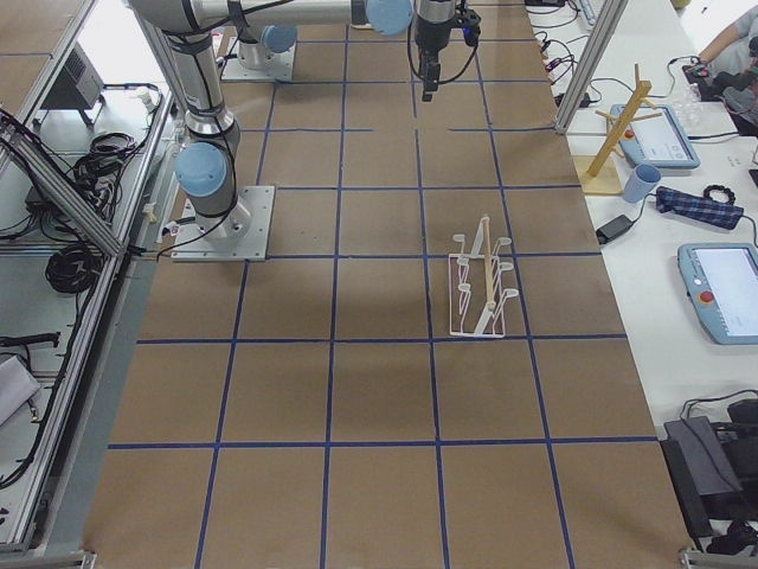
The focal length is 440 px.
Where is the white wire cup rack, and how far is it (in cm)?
(477, 296), 110.9 cm
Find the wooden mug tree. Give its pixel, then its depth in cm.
(598, 173), 139.7 cm
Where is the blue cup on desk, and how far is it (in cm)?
(644, 177), 130.6 cm
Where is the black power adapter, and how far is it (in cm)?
(621, 223), 129.4 cm
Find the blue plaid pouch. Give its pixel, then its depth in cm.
(717, 206), 129.6 cm
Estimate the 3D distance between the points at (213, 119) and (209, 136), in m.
0.047
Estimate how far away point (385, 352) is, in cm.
104.8
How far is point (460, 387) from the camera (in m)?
1.003
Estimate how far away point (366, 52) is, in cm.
162.5
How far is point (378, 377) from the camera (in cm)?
101.7
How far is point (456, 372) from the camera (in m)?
1.023
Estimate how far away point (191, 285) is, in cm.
114.0
